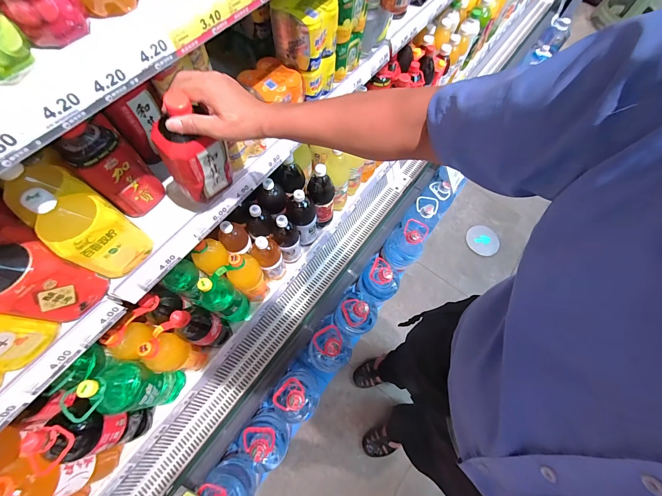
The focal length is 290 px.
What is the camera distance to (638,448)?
0.18m

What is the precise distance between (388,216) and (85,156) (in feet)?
3.31

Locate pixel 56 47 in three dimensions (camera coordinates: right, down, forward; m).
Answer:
(-0.272, -0.199, 0.283)

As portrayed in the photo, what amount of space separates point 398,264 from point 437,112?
3.230 ft

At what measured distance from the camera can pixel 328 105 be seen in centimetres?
38.4

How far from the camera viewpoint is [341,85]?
735 mm

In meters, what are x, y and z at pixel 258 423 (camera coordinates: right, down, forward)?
(-0.233, 0.568, 0.920)

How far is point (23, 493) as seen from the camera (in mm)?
508

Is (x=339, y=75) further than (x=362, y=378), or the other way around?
(x=362, y=378)

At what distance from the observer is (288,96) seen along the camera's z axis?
59.4 cm

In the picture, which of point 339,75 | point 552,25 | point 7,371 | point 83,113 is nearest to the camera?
point 83,113

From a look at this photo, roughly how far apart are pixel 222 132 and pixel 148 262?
317 millimetres

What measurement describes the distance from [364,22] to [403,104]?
453mm

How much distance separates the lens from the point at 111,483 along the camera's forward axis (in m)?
0.72

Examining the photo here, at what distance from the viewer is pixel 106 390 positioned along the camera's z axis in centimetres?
55.9

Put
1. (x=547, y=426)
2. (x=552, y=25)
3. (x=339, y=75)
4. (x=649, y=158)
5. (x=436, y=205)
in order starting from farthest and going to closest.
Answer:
(x=552, y=25)
(x=436, y=205)
(x=339, y=75)
(x=547, y=426)
(x=649, y=158)

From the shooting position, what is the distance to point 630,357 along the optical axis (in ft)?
0.64

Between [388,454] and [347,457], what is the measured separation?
0.518 ft

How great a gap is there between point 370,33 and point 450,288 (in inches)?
44.32

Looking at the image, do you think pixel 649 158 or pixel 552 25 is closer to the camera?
pixel 649 158

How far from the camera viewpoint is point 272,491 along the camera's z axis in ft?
3.40

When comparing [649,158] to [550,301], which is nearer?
[649,158]

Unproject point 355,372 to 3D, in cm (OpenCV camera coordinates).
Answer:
(10.3, 53.6, 122.5)
